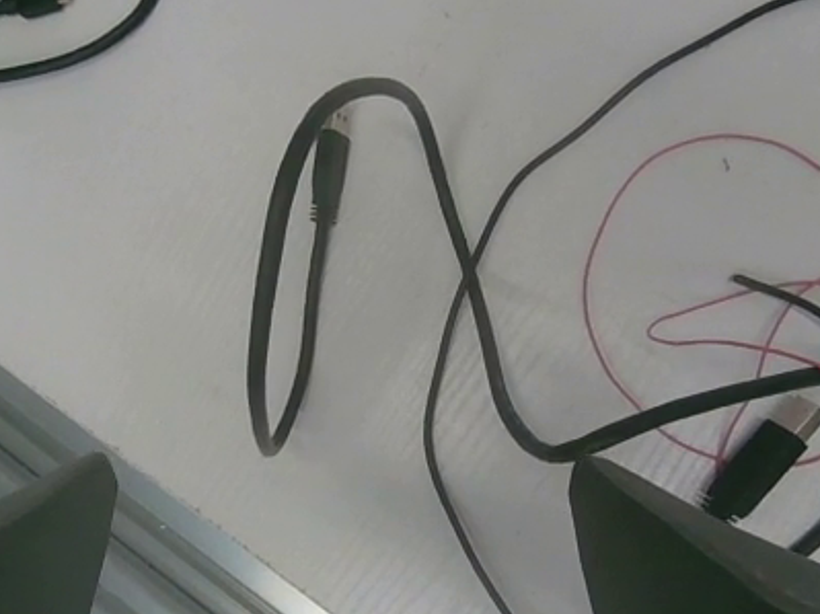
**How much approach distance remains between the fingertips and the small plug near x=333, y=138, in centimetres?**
Around 19.9 centimetres.

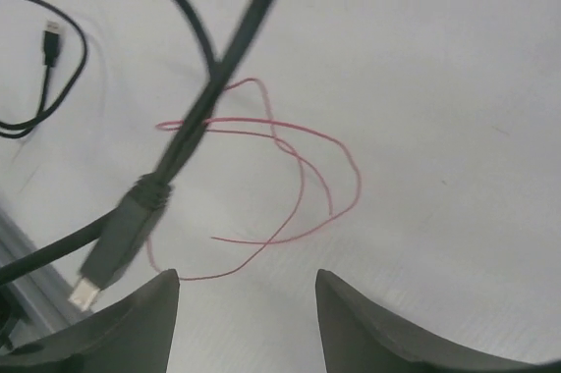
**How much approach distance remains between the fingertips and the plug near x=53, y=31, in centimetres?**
Around 37.6 centimetres.

